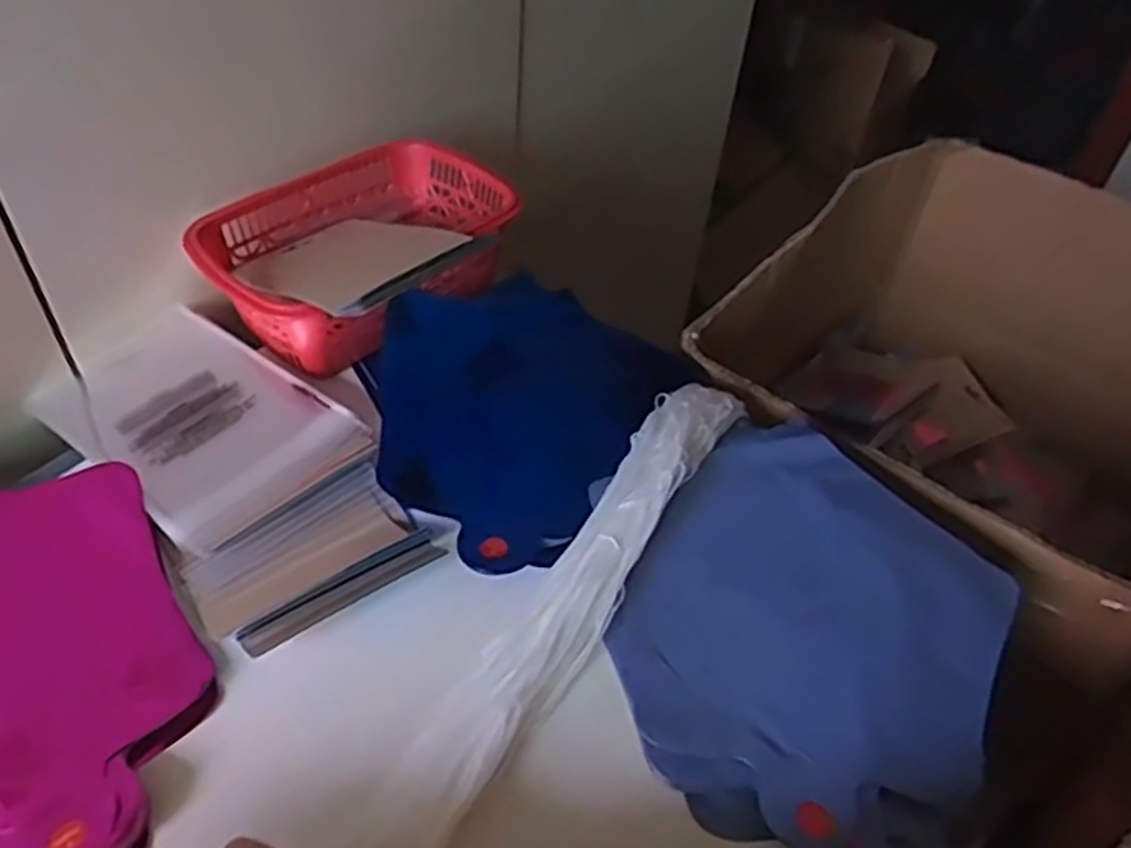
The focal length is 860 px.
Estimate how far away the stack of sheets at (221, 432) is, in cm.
53.2
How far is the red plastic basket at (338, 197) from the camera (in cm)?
60.8
